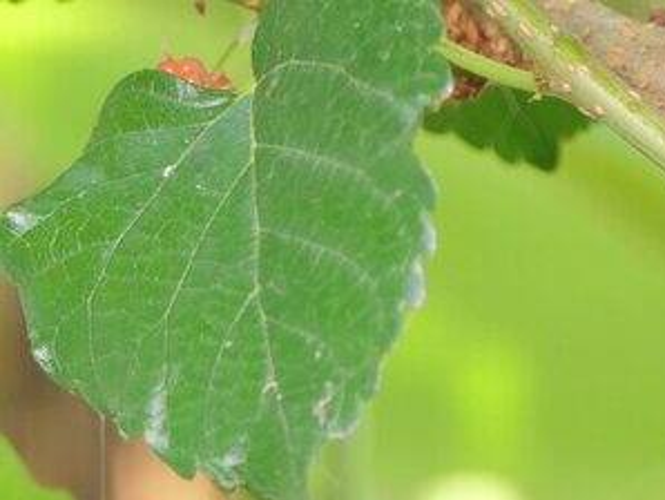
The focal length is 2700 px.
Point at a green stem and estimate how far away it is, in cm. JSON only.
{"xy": [487, 68], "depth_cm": 26.3}
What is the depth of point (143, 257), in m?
0.245
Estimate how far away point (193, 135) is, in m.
0.253
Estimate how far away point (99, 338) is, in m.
0.245
